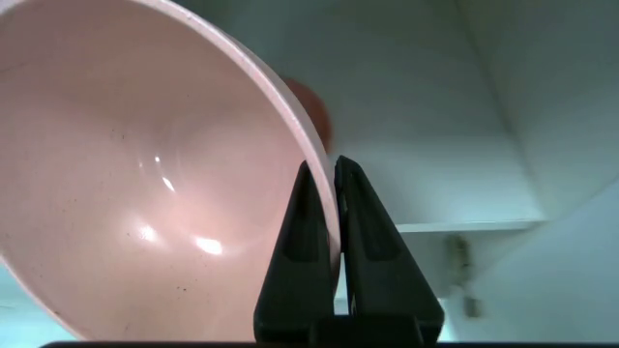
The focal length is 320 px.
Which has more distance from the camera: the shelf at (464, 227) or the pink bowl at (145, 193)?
Farther: the shelf
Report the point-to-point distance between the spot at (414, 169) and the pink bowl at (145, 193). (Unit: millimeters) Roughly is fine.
I'd say 197 millimetres.
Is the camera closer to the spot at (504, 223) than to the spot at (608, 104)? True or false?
false
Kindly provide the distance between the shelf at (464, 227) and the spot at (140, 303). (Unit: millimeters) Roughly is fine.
Somewhere around 217 millimetres.
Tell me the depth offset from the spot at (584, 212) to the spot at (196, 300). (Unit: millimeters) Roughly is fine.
Around -41 millimetres, I think.
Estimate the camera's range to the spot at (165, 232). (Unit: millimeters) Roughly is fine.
The depth is 161 millimetres.
